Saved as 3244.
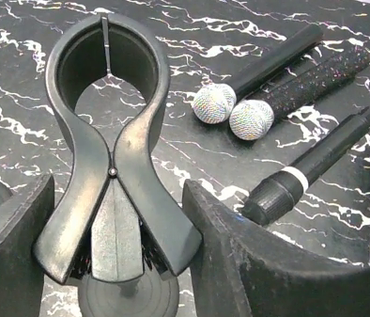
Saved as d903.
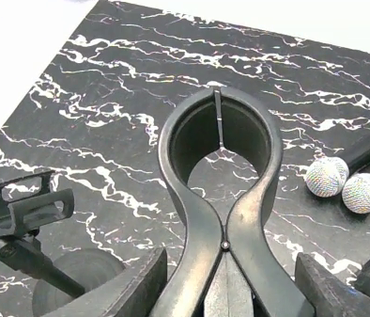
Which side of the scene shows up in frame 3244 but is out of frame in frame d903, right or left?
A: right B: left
A: right

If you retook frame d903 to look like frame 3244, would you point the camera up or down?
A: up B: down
B: down

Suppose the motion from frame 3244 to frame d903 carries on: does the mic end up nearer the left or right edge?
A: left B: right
B: right

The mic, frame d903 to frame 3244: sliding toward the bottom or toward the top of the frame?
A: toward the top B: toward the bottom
A: toward the top

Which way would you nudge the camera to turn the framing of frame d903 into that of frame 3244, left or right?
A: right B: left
A: right

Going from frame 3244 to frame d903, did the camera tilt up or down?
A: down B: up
B: up

